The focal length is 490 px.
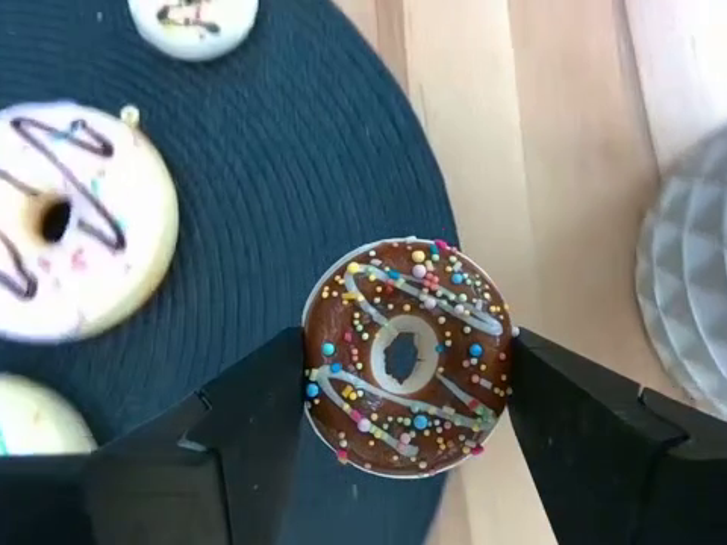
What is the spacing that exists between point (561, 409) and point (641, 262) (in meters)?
0.128

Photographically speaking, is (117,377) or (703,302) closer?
(703,302)

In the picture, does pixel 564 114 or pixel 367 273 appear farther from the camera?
pixel 564 114

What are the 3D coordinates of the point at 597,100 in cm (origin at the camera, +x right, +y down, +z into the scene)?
(9.6, -7.0, 19.9)

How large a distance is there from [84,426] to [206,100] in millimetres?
130

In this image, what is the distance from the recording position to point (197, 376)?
0.181 m

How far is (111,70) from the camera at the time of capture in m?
0.197

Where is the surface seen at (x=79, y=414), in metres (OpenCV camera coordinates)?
(-0.103, 0.051, 0.178)

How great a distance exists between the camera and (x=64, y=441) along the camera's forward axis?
157 mm

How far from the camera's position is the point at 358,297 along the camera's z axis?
9.8 cm

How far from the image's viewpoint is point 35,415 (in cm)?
15.6

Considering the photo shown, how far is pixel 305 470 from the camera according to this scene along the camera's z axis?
0.176m

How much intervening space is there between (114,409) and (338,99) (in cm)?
14.4

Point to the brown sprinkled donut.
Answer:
(406, 356)

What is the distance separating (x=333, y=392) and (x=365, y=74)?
0.142 m

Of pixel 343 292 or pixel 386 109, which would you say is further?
pixel 386 109

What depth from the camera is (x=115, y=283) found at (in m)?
0.159

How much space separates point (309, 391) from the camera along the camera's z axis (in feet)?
0.320
